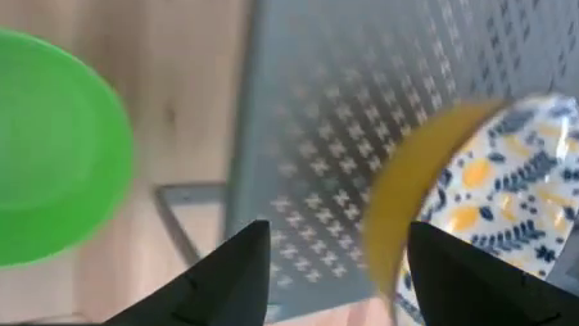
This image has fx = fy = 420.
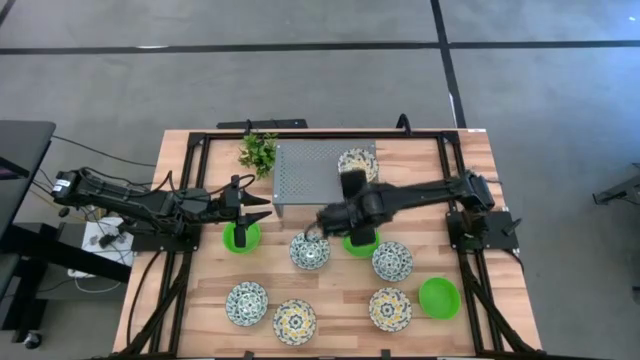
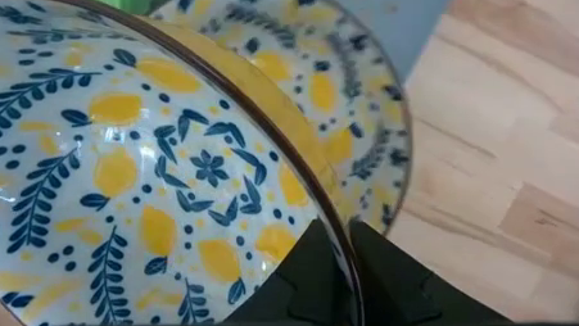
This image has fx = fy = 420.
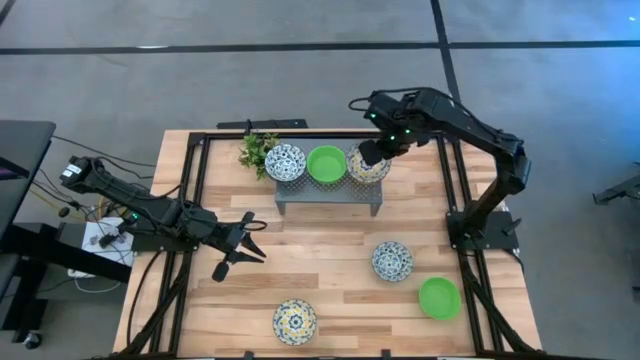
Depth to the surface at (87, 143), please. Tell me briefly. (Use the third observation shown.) 149 millimetres or so.
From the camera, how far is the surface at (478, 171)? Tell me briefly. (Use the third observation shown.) Depth: 330 millimetres.
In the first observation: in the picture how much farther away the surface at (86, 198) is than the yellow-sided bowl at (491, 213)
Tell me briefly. Roughly 40 millimetres farther from the camera.
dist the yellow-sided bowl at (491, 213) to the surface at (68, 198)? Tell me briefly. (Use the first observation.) ~244 millimetres
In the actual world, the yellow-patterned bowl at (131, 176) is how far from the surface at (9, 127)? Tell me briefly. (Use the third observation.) The distance is about 41 millimetres.
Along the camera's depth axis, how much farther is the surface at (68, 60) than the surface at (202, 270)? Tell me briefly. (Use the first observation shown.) The surface at (68, 60) sits 129 millimetres further back.
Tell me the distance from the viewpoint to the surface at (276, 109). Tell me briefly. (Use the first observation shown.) I'd estimate 163 millimetres.
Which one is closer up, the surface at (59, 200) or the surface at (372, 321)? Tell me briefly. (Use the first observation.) That's the surface at (59, 200).
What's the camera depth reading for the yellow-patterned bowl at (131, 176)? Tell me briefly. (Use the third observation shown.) Close to 154 millimetres.
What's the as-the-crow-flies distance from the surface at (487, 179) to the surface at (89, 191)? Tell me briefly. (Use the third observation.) The distance is about 293 millimetres.
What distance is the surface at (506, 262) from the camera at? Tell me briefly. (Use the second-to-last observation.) It's 339 millimetres away.
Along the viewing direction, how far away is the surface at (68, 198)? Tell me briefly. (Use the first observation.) 256 millimetres from the camera.
